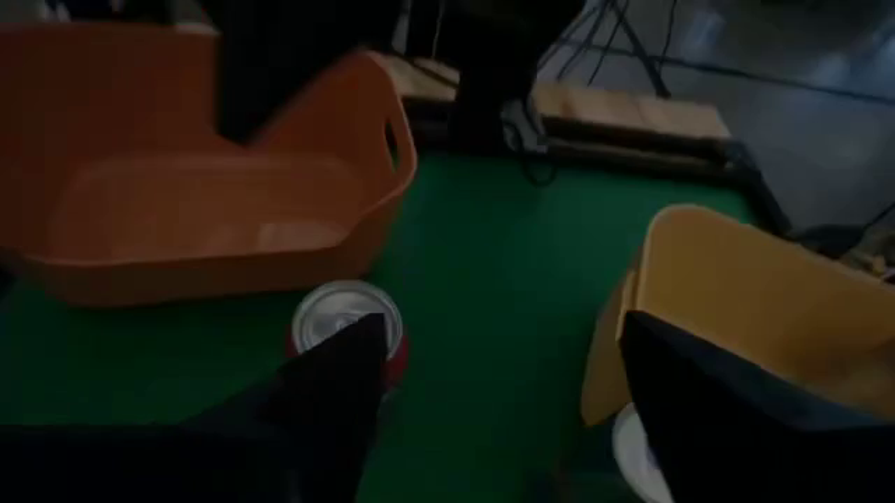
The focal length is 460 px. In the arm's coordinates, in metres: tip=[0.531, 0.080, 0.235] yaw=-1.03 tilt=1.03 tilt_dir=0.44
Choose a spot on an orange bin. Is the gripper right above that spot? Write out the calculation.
Orange bin: at (157, 214)
Spot straight below the gripper: below the image
Offset right in the image ≈ -0.219 m
Offset up in the image ≈ 0.203 m
Image right, in the arm's axes = (cos(yaw), sin(yaw)) = (cos(-1.03), sin(-1.03)) = (0.515, -0.857)
Image up, in the arm's axes = (-sin(yaw), cos(yaw)) = (0.857, 0.515)
Move = offset right · image right + offset up · image up = -0.219 · (0.515, -0.857) + 0.203 · (0.857, 0.515) = (0.061, 0.292) m
Goal = tip + move = (0.531, 0.080) + (0.061, 0.292) = (0.592, 0.372) m
Distance to move = √(0.061² + 0.292²) = 0.298 m
Lined up (within 0.02 m)? 0.298 ≥ 0.02, so no
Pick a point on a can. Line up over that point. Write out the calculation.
Can: at (343, 301)
Spot straight below the gripper: below the image
Offset right in the image ≈ -0.047 m
Offset up in the image ≈ 0.075 m
Image right, in the arm's axes = (cos(yaw), sin(yaw)) = (cos(-1.03), sin(-1.03)) = (0.515, -0.857)
Image up, in the arm's axes = (-sin(yaw), cos(yaw)) = (0.857, 0.515)
Move = offset right · image right + offset up · image up = -0.047 · (0.515, -0.857) + 0.075 · (0.857, 0.515) = (0.040, 0.079) m
Goal = tip + move = (0.531, 0.080) + (0.040, 0.079) = (0.571, 0.159) m
Distance to move = √(0.040² + 0.079²) = 0.089 m
Lined up before the move (within 0.02 m)? 0.089 ≥ 0.02, so no
